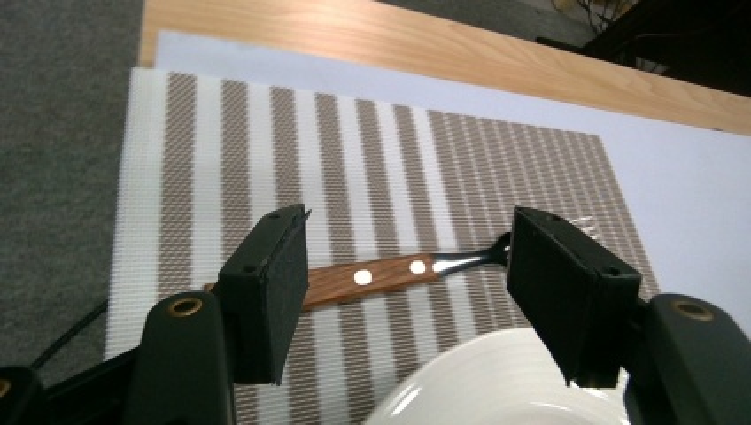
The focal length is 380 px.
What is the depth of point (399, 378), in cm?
15.9
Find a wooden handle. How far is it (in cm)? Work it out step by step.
Position in the image: (342, 282)
Edges: (364, 263), (371, 292)
Span in the image = sqrt((371 - 364)^2 + (292 - 263)^2) = 30 px
Real span ≈ 1.2 cm
Distance from the camera = focal length * real span / span in the image = 380 * 1.2 / 30 = 15.2 cm
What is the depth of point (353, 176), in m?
0.188
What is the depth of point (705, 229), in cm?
29.3
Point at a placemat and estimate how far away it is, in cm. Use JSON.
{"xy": [410, 177], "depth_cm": 20.0}
